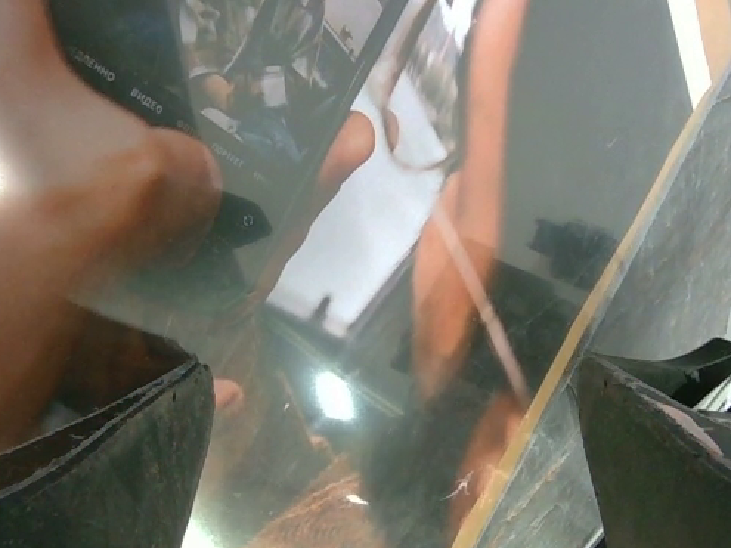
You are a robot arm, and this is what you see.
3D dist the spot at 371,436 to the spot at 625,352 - 20.9 cm
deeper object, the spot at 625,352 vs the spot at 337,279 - the spot at 625,352
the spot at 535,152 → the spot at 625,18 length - 6.4 cm
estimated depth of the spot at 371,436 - 20.7 cm
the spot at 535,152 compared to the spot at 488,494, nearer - the spot at 535,152
